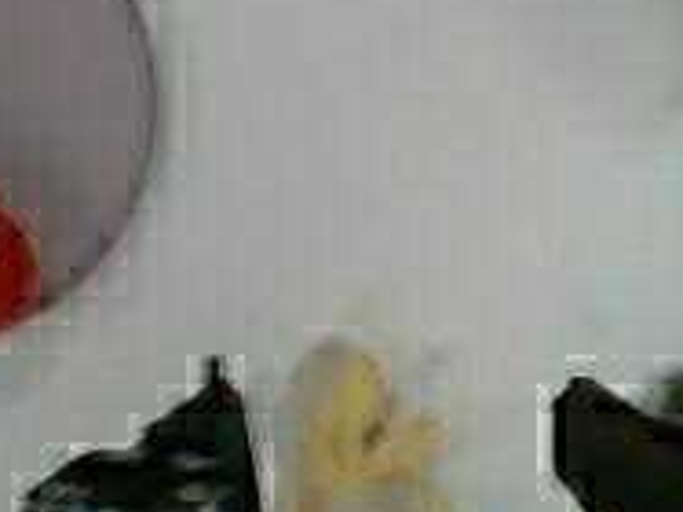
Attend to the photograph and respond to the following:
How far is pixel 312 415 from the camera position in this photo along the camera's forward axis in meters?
0.595

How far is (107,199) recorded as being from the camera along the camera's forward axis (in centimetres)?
57.0

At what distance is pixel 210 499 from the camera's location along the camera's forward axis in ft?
0.397

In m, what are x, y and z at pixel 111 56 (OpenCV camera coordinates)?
(-0.117, -0.102, 0.566)

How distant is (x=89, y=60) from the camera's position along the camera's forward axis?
1.846ft

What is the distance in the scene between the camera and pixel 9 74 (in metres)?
0.555

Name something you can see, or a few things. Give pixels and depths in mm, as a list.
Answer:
- banana (345, 458): 599 mm

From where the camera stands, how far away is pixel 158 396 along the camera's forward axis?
57.6 centimetres

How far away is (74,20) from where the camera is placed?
563 millimetres

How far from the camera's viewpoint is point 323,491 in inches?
23.51

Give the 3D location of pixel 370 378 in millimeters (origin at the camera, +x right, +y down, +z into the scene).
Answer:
(15, 64, 600)

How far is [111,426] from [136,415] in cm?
1.4
